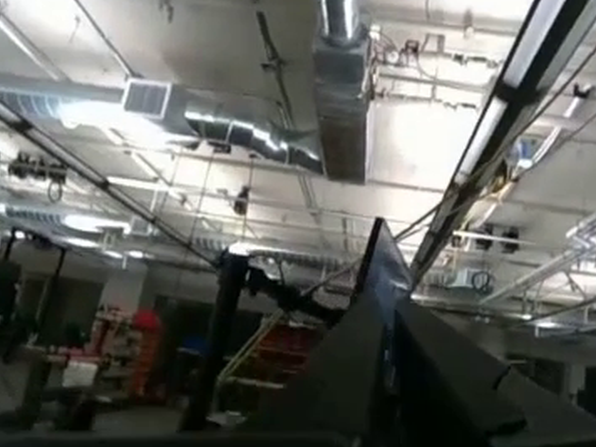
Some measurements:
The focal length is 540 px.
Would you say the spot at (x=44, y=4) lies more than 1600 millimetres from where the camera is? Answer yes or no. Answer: Yes.
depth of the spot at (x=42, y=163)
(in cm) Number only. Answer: 459.5
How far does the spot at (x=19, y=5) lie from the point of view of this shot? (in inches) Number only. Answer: 118.1
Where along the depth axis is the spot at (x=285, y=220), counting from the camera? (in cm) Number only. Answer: 484.0
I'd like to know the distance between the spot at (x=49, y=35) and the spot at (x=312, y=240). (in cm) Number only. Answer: 253.1
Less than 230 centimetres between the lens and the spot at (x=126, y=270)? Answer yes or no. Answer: No.
